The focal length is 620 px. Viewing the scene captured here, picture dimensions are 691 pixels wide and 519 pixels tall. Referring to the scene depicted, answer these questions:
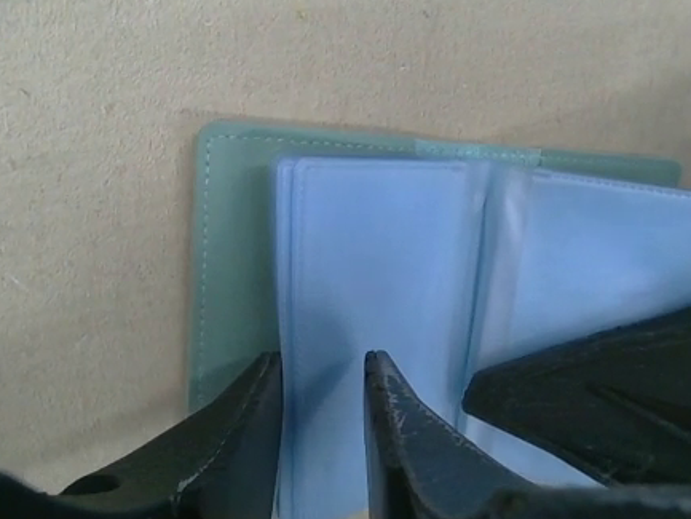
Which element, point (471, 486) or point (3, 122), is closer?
point (471, 486)

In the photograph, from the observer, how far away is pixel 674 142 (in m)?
0.210

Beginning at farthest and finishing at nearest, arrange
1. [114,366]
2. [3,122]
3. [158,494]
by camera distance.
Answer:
[114,366]
[3,122]
[158,494]

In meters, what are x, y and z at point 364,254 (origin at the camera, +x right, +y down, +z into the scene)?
(0.005, -0.001, 0.156)

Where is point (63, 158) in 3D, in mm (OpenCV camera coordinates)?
(-64, -23, 142)

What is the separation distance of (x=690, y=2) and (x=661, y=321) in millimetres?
113

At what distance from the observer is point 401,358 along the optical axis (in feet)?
0.553

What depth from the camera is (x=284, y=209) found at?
143 millimetres

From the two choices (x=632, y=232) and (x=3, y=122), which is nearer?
(x=3, y=122)

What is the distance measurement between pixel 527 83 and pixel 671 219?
58mm

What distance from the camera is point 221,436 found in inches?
3.59

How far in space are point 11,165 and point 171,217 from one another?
1.44 inches

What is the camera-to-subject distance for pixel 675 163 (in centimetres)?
21.3

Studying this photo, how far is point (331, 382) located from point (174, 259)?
5.0cm

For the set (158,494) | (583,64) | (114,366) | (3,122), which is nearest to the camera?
(158,494)

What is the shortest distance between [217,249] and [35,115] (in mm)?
51

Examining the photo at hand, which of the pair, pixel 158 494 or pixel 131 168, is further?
pixel 131 168

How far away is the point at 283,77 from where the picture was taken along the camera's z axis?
15.6 cm

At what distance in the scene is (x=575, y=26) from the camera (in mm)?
185

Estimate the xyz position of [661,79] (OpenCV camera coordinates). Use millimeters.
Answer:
(105, -60, 202)

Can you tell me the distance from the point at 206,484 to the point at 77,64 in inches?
4.16

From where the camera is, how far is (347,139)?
164 millimetres

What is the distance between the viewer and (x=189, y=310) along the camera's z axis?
16.1cm
